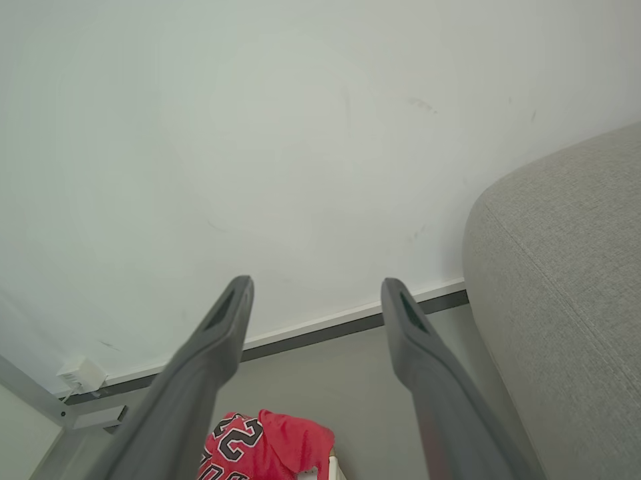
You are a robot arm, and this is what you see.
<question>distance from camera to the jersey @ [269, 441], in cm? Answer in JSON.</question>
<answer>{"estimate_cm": 44.3}</answer>
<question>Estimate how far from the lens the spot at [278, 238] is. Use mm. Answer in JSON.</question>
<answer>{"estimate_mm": 645}</answer>
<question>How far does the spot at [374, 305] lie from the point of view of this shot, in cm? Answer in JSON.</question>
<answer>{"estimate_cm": 71.0}</answer>
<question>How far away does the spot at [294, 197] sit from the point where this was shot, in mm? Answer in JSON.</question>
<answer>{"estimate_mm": 600}</answer>
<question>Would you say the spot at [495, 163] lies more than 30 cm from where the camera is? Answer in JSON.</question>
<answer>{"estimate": true}</answer>
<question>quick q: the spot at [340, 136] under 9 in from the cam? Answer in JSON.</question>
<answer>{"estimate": false}</answer>
